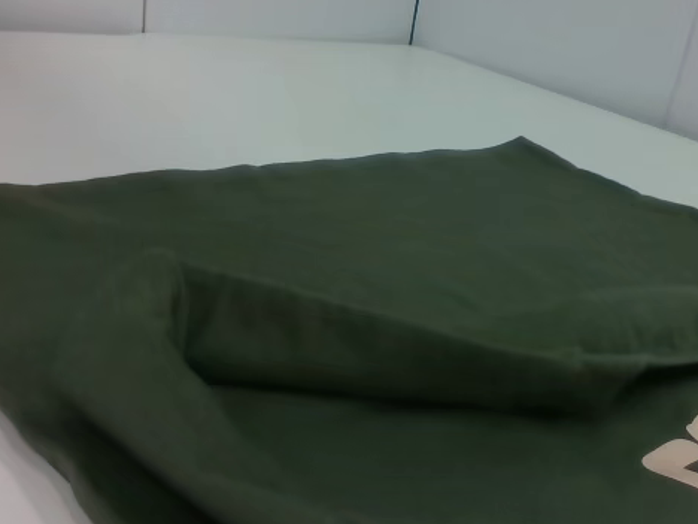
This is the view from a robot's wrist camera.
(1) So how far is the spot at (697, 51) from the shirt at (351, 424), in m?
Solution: 0.762 metres
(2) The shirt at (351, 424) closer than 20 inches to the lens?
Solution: yes
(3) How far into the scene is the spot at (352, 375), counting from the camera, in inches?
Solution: 13.2 inches
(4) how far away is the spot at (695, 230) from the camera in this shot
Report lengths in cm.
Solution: 60.8 centimetres
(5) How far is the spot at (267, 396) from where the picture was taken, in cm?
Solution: 33.3 centimetres
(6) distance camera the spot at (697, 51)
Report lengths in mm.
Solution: 938 millimetres
